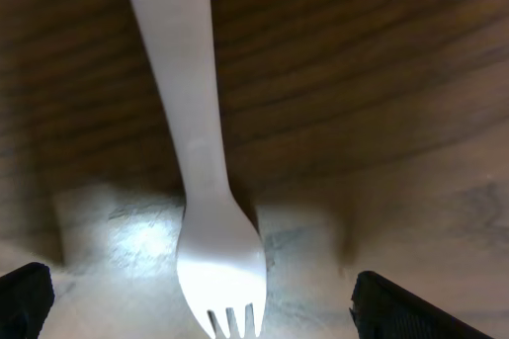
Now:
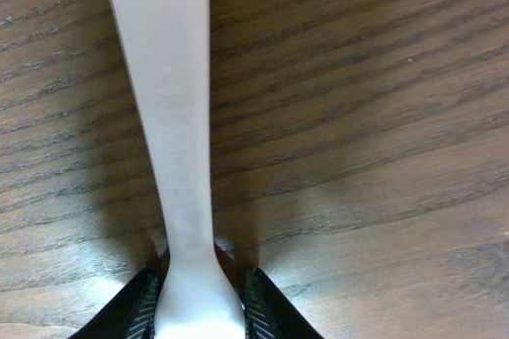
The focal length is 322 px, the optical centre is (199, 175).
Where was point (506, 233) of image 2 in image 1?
[488, 176]
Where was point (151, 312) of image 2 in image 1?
moved
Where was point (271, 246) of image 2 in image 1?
[264, 191]
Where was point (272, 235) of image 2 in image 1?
[264, 179]
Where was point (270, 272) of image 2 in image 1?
[263, 217]
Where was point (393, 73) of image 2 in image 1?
[380, 14]
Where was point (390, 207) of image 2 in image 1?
[378, 150]
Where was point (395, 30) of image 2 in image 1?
out of view
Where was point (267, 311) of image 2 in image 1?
on the gripper
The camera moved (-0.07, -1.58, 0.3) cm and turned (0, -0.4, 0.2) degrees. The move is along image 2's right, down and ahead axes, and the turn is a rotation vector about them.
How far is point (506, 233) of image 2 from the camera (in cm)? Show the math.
Match in image 1: (488, 176)
Lens distortion: small
Without the rotation = (488, 176) rotated by (0, 0.4, -0.2) degrees = (492, 175)
Shift in y = 175 - 233 = -58 px
Pixels from centre = 175 - 175 = 0 px
Depth = (focal length * move down - pixels from centre * move ahead) / shift = (322 * (-1.58) - 0 * 0.3) / (-58) = (-508.76 - 0) / (-58) = -508.76 / (-58) = 8.8 cm
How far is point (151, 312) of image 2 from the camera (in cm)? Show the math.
Match in image 1: it moved, so can't triangulate
Depth by eye: about 9.1 cm
